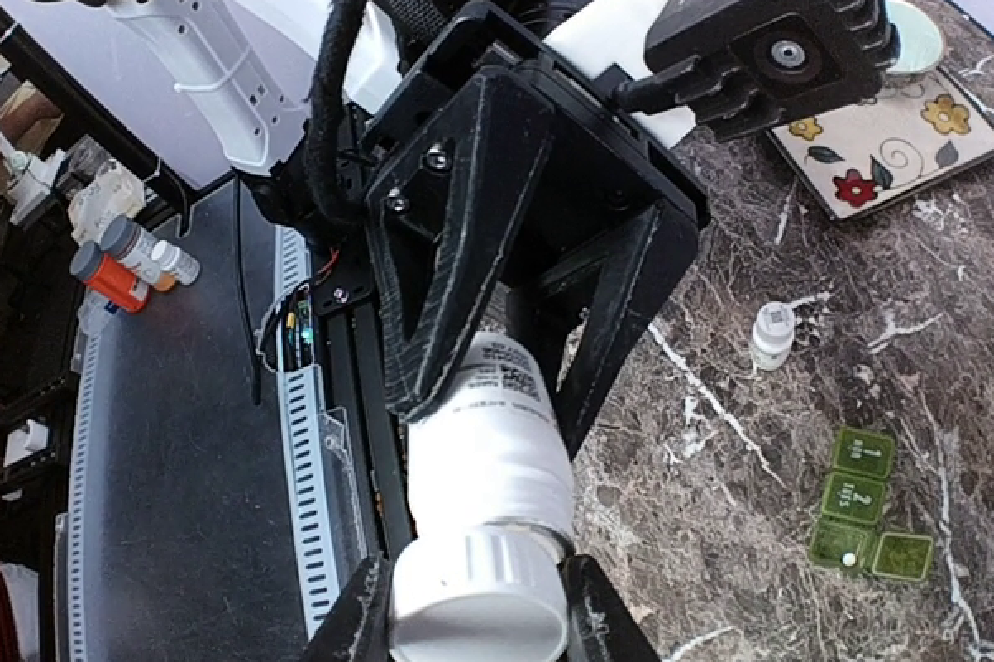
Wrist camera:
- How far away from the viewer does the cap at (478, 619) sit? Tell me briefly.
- About 7.4 cm.
